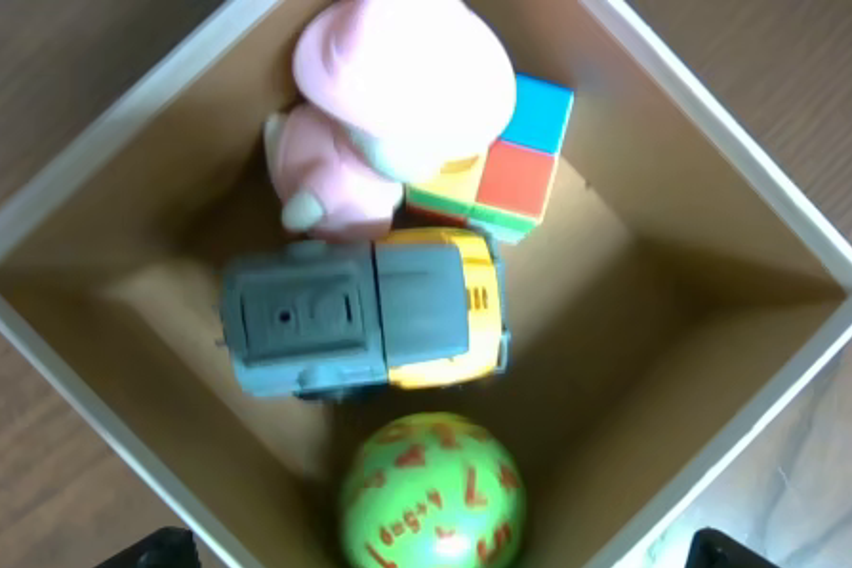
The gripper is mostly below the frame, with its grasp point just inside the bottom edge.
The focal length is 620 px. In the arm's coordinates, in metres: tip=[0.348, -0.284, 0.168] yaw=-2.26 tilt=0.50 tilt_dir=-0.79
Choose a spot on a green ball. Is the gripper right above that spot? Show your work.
Green ball: at (431, 492)
Going straight down, the gripper lands at: (409, 460)
Error right in the image ≈ 0.008 m
Error up in the image ≈ -0.009 m
Image right, in the arm's axes = (cos(yaw), sin(yaw)) = (cos(-2.26), sin(-2.26)) = (-0.636, -0.772)
Image up, in the arm's axes = (-sin(yaw), cos(yaw)) = (0.772, -0.636)
Move = error right * image right + error up * image up = 0.008 * (-0.636, -0.772) + (-0.009) * (0.772, -0.636) = (-0.012, 0.000) m
Target = tip + move = (0.348, -0.284) + (-0.012, 0.000) = (0.336, -0.284) m
Distance to move = sqrt((-0.012)^2 + 0.000^2) = 0.012 m
Lined up (within 0.02 m)? 0.012 < 0.02, so yes
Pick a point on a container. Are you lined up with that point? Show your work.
Container: at (694, 292)
Going straight down, the gripper lands at: (409, 460)
Error right in the image ≈ 0.125 m
Error up in the image ≈ 0.065 m
Image right, in the arm's axes = (cos(yaw), sin(yaw)) = (cos(-2.26), sin(-2.26)) = (-0.636, -0.772)
Image up, in the arm's axes = (-sin(yaw), cos(yaw)) = (0.772, -0.636)
Move = error right * image right + error up * image up = 0.125 * (-0.636, -0.772) + 0.065 * (0.772, -0.636) = (-0.029, -0.138) m
Target = tip + move = (0.348, -0.284) + (-0.029, -0.138) = (0.319, -0.422) m
Distance to move = sqrt((-0.029)^2 + (-0.138)^2) = 0.141 m
Lined up (within 0.02 m)? 0.141 >= 0.02, so no
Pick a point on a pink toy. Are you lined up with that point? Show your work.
Pink toy: at (401, 60)
Going straight down, the gripper lands at: (409, 460)
Error right in the image ≈ -0.004 m
Error up in the image ≈ 0.117 m
Image right, in the arm's axes = (cos(yaw), sin(yaw)) = (cos(-2.26), sin(-2.26)) = (-0.636, -0.772)
Image up, in the arm's axes = (-sin(yaw), cos(yaw)) = (0.772, -0.636)
Move = error right * image right + error up * image up = -0.004 * (-0.636, -0.772) + 0.117 * (0.772, -0.636) = (0.093, -0.071) m
Target = tip + move = (0.348, -0.284) + (0.093, -0.071) = (0.441, -0.355) m
Distance to move = sqrt(0.093^2 + (-0.071)^2) = 0.117 m
Lined up (within 0.02 m)? 0.117 >= 0.02, so no
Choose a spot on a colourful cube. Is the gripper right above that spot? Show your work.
Colourful cube: at (490, 189)
Going straight down, the gripper lands at: (409, 460)
Error right in the image ≈ 0.028 m
Error up in the image ≈ 0.094 m
Image right, in the arm's axes = (cos(yaw), sin(yaw)) = (cos(-2.26), sin(-2.26)) = (-0.636, -0.772)
Image up, in the arm's axes = (-sin(yaw), cos(yaw)) = (0.772, -0.636)
Move = error right * image right + error up * image up = 0.028 * (-0.636, -0.772) + 0.094 * (0.772, -0.636) = (0.055, -0.081) m
Target = tip + move = (0.348, -0.284) + (0.055, -0.081) = (0.403, -0.365) m
Distance to move = sqrt(0.055^2 + (-0.081)^2) = 0.098 m
Lined up (within 0.02 m)? 0.098 >= 0.02, so no
